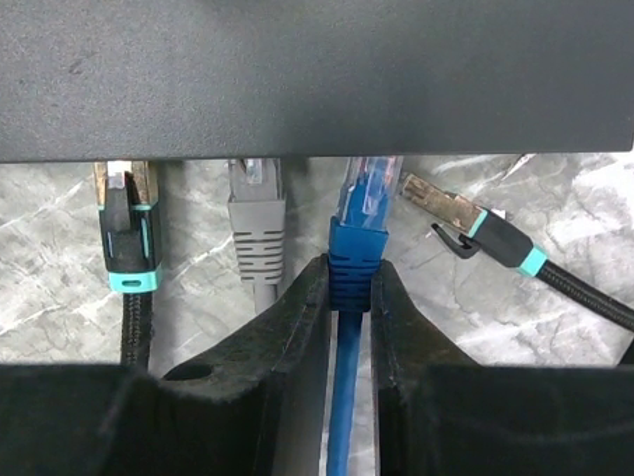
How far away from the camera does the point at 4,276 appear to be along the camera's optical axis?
0.494 feet

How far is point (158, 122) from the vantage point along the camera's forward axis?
112mm

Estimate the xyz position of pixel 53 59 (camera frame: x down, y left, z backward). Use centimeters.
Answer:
(-3.4, 5.0, -10.8)

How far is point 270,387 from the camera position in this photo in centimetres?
7.0

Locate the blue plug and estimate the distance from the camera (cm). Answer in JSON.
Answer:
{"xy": [363, 214], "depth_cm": 13.3}

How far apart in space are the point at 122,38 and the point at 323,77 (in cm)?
3.9

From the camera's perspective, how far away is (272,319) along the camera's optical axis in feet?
0.33

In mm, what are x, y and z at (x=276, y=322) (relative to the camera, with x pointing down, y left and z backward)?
(15, 7, -100)

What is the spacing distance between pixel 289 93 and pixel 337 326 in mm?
63

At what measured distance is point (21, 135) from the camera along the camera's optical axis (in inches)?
4.42

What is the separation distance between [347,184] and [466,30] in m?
0.04

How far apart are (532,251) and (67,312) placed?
0.12 m

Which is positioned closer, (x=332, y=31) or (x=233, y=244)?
(x=332, y=31)

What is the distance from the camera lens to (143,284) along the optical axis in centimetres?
13.9

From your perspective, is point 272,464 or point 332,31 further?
point 332,31

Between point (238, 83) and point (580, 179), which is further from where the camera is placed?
point (580, 179)

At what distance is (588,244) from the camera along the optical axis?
0.502ft

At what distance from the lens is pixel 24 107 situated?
110mm
